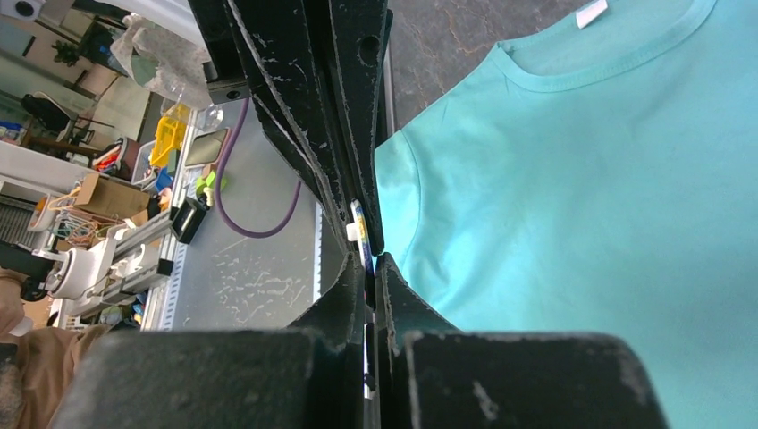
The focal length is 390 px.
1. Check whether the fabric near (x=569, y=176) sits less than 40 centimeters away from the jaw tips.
Yes
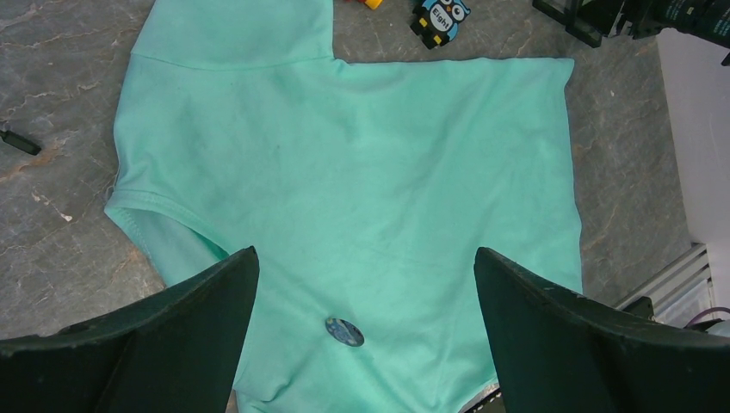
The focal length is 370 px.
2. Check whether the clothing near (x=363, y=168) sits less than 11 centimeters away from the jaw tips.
No
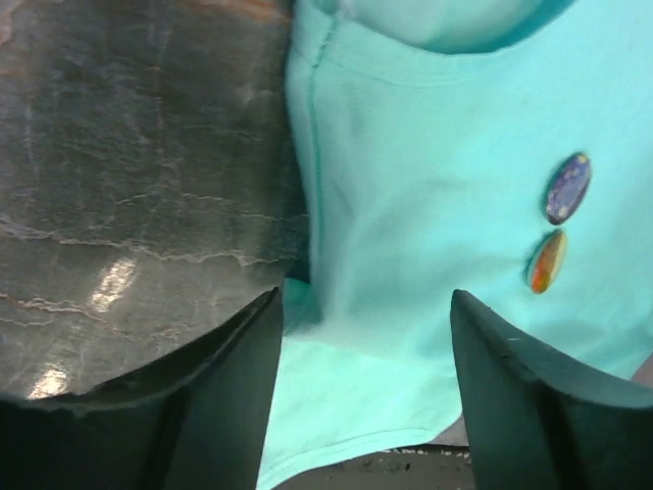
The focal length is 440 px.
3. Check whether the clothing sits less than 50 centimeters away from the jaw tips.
Yes
